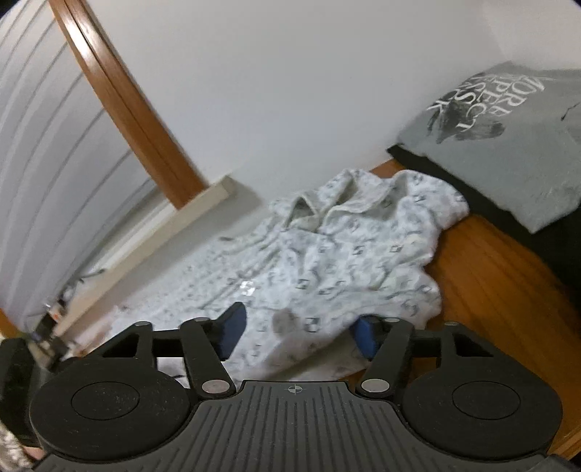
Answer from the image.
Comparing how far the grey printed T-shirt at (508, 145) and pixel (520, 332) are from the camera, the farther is the grey printed T-shirt at (508, 145).
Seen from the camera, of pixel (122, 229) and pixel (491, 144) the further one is pixel (122, 229).
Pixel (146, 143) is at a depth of 0.378 metres.
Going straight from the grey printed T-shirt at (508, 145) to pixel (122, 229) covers 0.715 metres.
